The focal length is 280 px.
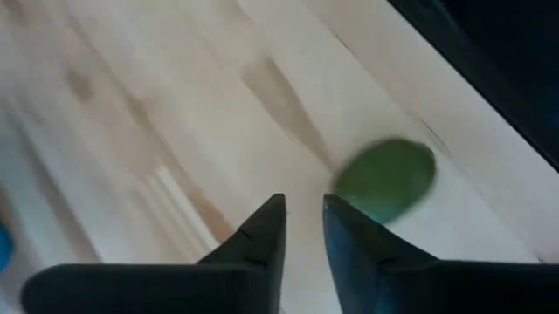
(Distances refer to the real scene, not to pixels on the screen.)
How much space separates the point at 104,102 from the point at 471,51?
12.02 inches

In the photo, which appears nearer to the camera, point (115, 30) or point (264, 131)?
point (264, 131)

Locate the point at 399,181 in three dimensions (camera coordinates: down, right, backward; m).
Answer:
(0.017, 0.087, -0.207)

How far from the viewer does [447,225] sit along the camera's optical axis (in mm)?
201

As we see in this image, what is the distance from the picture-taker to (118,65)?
0.25 metres

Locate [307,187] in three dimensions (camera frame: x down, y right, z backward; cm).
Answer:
(2.2, 2.0, -21.7)

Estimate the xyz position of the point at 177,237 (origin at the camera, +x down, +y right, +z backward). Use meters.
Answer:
(0.062, -0.082, -0.224)

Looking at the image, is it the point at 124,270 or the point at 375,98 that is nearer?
the point at 124,270

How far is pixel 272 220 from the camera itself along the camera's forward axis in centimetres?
8.1

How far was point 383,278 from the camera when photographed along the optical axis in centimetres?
5.6

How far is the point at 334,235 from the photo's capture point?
88 mm

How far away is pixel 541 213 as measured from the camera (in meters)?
0.20

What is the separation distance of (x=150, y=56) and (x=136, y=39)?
0.074 ft

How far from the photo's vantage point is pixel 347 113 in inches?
8.68

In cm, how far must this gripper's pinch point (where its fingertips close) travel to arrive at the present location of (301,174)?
11.0

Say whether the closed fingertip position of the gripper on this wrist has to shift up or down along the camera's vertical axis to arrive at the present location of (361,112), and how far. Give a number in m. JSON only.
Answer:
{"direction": "up", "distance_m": 0.055}

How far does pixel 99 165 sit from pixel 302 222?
7.09 inches

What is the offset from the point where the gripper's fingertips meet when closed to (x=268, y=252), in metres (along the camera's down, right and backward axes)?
(0.002, -0.013, 0.047)

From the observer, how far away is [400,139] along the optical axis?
0.699ft

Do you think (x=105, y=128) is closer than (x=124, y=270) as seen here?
No

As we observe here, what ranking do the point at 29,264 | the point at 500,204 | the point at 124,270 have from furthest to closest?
the point at 29,264 → the point at 500,204 → the point at 124,270

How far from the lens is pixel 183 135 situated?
23.5 cm

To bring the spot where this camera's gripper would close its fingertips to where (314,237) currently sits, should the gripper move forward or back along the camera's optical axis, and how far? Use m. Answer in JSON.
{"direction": "forward", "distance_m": 0.102}

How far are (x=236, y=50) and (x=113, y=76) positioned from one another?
0.11 m

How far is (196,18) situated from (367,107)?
167 millimetres

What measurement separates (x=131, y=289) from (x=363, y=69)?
22.4cm

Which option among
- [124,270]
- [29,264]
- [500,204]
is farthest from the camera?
[29,264]
